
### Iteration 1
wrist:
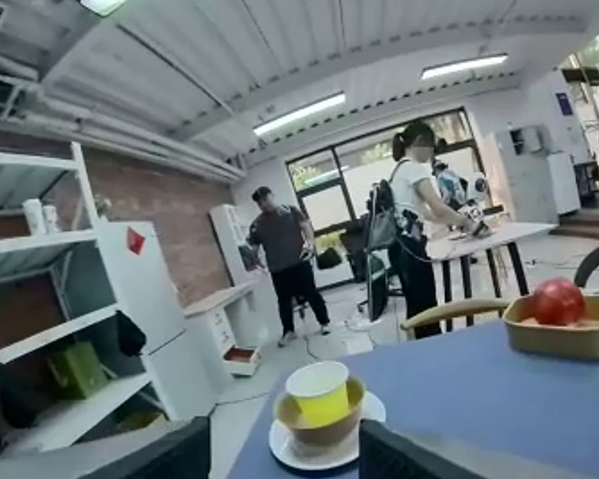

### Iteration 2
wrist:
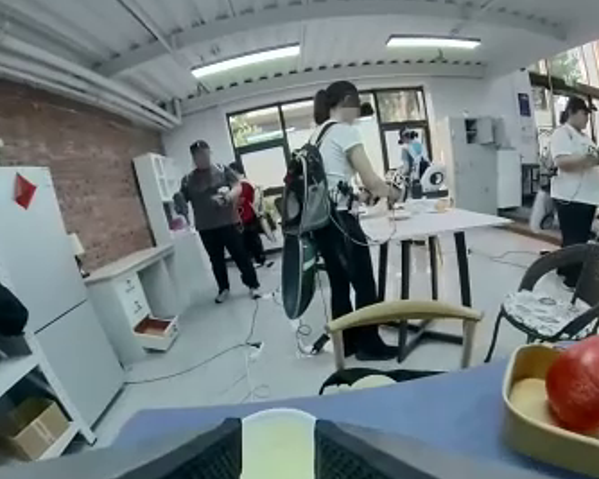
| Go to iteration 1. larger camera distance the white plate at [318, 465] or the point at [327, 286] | The point at [327, 286] |
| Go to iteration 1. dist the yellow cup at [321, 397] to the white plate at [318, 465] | 0.08m |
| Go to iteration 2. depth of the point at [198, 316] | 2.53m |
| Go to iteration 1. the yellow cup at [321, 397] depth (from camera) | 0.27m |
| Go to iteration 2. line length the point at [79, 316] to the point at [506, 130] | 6.10m |
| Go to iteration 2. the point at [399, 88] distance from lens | 4.57m |
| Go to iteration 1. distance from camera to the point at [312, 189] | 5.01m |
